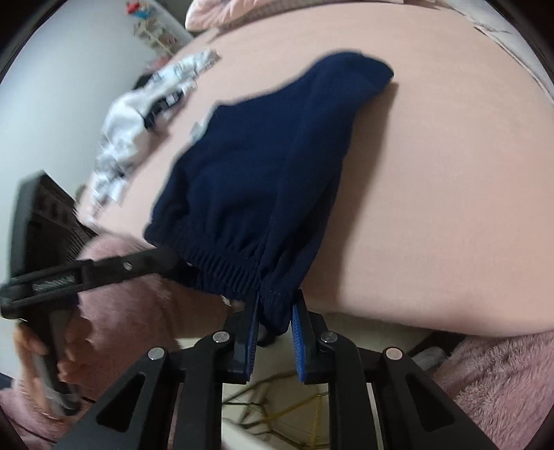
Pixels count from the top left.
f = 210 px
Does the spot at 227,219 lie farther from the camera than the spot at 316,154? Return a boolean.
True
Estimate depth: the spot at 186,248. Reply in plain English.
Estimated at 14.9 cm.
How far away from the viewer does the spot at 238,261 sit? Reply in plain English.
It's about 13.9 cm away.
Which has the lower depth value, the spot at 310,290 or the spot at 161,204? Reply in plain English.
The nearer one is the spot at 310,290.
Can you estimate how far the spot at 161,204 is from the spot at 282,300? Reply in plain English.
About 13.3 cm, straight-line.
how far the spot at 186,248 from the spot at 316,154
Reply in plain English.
Approximately 11.1 cm.
What's the depth to the spot at 282,300? Reply in plain English.
Around 10.9 cm.
